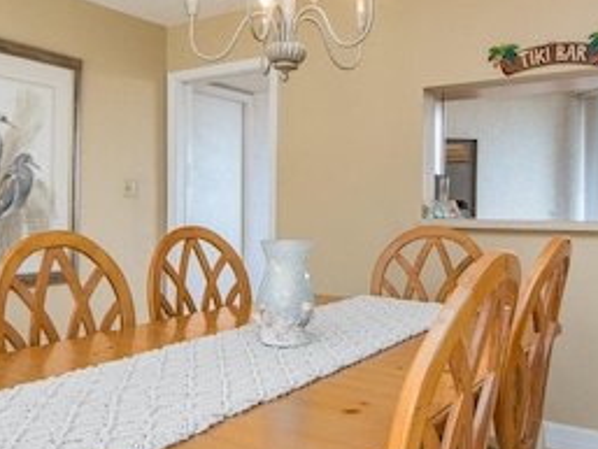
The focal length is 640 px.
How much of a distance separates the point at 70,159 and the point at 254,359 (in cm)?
247

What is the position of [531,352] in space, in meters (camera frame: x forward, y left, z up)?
(1.44, -0.51, -0.28)

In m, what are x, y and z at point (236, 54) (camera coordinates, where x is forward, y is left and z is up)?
(3.83, 0.39, 1.05)

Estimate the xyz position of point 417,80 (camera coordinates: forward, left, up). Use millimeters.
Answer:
(3156, -590, 731)

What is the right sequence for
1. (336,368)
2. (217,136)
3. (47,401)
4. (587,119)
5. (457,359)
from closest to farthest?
(457,359), (47,401), (336,368), (587,119), (217,136)

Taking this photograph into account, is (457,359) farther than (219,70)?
No

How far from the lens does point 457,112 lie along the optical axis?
326cm

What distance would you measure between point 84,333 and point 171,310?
1.92ft

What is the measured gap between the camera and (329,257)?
348 cm

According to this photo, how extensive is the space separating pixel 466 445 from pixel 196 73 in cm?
341

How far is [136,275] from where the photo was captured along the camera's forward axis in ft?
13.3

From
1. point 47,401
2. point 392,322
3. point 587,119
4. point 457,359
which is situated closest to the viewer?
point 457,359

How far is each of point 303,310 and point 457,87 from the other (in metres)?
1.90

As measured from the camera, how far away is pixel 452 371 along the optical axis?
3.20 ft

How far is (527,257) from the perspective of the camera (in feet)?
9.59

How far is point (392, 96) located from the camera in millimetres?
3245

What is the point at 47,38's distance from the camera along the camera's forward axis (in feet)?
11.1

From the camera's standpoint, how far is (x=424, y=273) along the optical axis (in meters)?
3.15

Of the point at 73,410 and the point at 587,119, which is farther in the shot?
the point at 587,119

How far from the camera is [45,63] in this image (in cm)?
337

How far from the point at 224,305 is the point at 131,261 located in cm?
182

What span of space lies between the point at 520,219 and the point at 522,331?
1.82m
